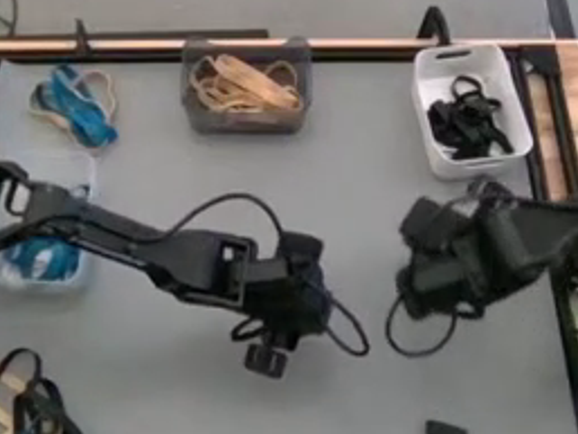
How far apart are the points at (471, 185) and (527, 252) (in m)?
0.192
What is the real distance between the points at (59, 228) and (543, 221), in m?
0.472
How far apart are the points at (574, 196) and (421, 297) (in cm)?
18.3
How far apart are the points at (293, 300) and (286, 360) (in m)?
0.154
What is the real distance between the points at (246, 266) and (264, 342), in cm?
15.3
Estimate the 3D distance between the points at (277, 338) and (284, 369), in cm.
3.9
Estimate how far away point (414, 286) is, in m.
0.747
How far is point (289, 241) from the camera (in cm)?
93.6
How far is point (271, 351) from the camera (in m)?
0.890
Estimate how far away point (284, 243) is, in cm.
93.9
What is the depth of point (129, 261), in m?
0.754
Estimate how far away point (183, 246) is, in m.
0.778
